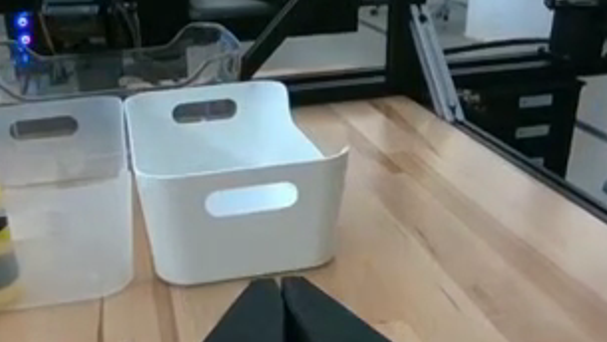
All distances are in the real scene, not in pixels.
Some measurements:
distance from pixel column 130, row 50 to pixel column 474, row 191 is roughly 15.2in
The camera's distance to pixel column 86, row 175 is greater than its distance to pixel column 213, row 319 by 7.1in.
Between pixel column 474, row 191 and pixel column 518, row 128, the greater distance from the camera belongs to pixel column 518, row 128.
Comparing pixel column 404, row 185 and pixel column 130, row 50, the more distant object is pixel column 130, row 50.
Pixel column 146, row 126 sits 21.6in from the camera.
